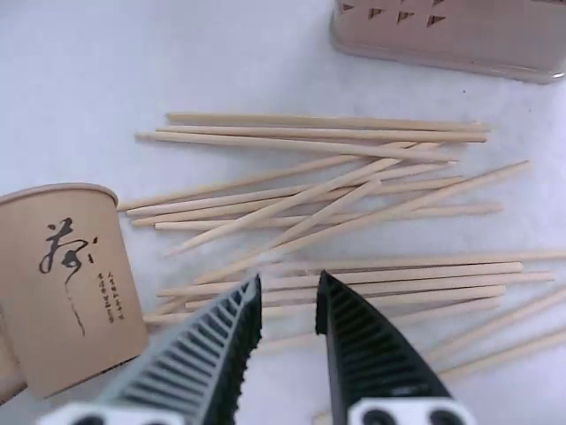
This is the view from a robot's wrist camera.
closest to lens, the spot at pixel (112, 140) or the spot at pixel (487, 173): the spot at pixel (487, 173)
sensor-to-wooden chopsticks at (328, 181) distance: 23 centimetres
distant one of the spot at pixel (129, 84), the spot at pixel (237, 225): the spot at pixel (129, 84)
spatial distance the wooden chopsticks at (328, 181) to the spot at pixel (129, 84): 15 centimetres
farther from lens, the spot at pixel (209, 225) or the spot at pixel (22, 297): the spot at pixel (209, 225)
